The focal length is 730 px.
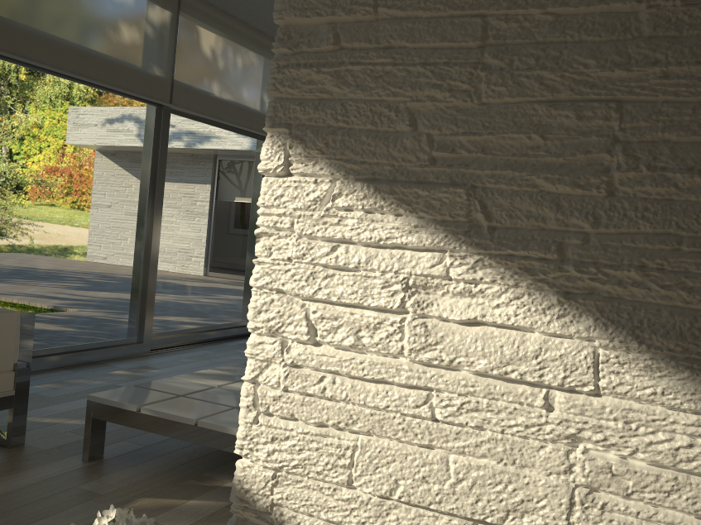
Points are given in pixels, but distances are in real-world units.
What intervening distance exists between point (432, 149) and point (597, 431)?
1.41 feet

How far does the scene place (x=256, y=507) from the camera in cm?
114

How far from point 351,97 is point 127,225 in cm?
501

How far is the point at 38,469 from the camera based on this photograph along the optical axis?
3.18m

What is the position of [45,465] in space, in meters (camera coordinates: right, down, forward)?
(-1.35, 0.90, 3.23)

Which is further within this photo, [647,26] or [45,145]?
[45,145]

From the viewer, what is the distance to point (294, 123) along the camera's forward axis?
112 cm

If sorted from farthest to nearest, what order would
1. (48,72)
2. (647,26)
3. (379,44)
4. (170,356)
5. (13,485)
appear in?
(170,356), (48,72), (13,485), (379,44), (647,26)

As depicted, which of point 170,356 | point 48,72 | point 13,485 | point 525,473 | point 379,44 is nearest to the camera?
point 525,473

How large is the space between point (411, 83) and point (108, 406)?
2.68 m

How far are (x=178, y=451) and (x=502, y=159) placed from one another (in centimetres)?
302

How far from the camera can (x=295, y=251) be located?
1114 millimetres

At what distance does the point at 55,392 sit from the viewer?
4.56 m

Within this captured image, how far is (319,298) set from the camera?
1098mm

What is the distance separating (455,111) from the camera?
1.02m

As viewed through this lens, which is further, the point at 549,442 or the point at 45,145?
the point at 45,145

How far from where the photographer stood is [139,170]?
230 inches

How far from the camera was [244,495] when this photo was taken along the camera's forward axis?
115 cm

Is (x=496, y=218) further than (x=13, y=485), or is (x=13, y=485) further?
(x=13, y=485)

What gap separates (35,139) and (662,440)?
15.8ft

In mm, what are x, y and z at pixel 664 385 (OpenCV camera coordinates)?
(380, 149, 904)

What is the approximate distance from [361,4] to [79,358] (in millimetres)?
4881

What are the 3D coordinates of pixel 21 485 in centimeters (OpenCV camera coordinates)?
(-134, 91, 297)
